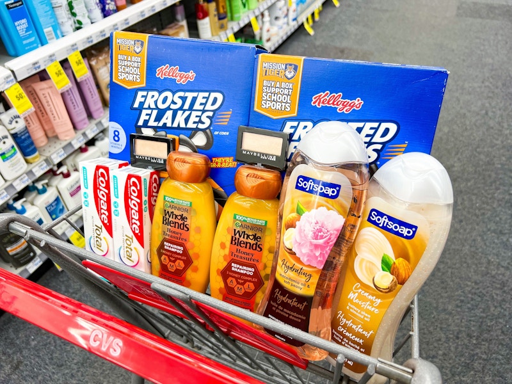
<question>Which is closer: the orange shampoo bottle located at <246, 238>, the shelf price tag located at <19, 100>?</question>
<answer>The orange shampoo bottle</answer>
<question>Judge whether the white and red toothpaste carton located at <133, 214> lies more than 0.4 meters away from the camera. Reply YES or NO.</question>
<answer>YES</answer>
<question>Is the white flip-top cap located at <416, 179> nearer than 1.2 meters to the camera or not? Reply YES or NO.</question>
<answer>YES</answer>
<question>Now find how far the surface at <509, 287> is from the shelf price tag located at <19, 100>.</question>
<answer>1.080 meters</answer>
